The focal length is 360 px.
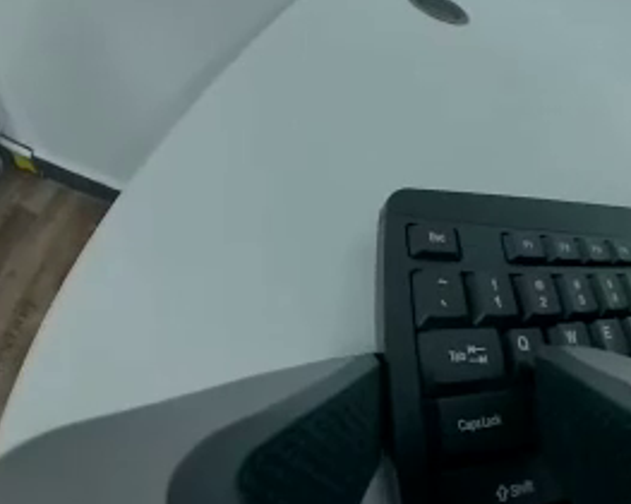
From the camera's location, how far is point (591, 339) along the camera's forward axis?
0.343 ft

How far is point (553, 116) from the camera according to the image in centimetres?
22.6

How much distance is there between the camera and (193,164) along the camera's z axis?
0.504 ft

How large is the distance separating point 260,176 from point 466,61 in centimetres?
19.8

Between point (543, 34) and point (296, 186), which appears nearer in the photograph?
point (296, 186)

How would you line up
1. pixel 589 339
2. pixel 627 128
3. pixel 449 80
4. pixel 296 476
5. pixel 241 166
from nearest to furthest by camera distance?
1. pixel 296 476
2. pixel 589 339
3. pixel 241 166
4. pixel 449 80
5. pixel 627 128

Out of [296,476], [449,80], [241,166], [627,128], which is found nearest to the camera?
[296,476]

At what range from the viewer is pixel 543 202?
12.2cm

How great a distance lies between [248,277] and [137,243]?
0.133 feet

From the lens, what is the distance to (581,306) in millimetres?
107

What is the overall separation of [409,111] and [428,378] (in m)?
0.150

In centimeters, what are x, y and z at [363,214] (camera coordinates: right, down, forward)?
(2.0, -1.6, 15.7)

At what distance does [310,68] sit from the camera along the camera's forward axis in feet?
0.650

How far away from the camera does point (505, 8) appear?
1.062 ft

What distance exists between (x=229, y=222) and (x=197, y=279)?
0.025m

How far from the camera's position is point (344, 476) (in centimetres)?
9.9

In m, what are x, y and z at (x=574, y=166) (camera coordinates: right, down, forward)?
(0.176, -0.055, 0.202)

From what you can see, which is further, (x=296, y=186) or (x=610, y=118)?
(x=610, y=118)

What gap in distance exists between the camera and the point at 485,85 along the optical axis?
0.229 metres

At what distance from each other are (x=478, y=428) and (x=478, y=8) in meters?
0.395

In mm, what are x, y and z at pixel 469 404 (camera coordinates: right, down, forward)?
(43, 49, 105)

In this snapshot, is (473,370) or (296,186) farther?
(296,186)

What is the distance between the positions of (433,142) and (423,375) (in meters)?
0.129
